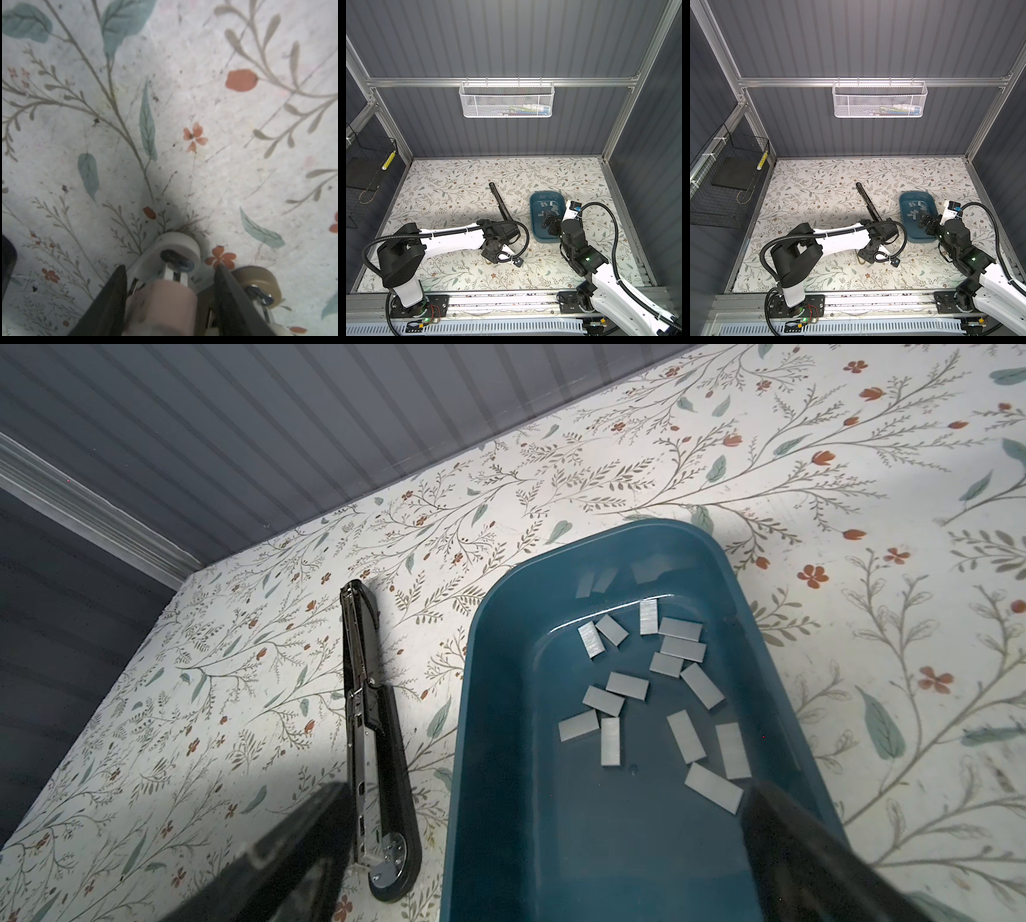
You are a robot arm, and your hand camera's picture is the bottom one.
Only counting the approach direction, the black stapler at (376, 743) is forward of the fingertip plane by 15.7 centimetres.
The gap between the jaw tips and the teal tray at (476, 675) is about 16.1 centimetres.
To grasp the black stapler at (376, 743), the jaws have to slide left.
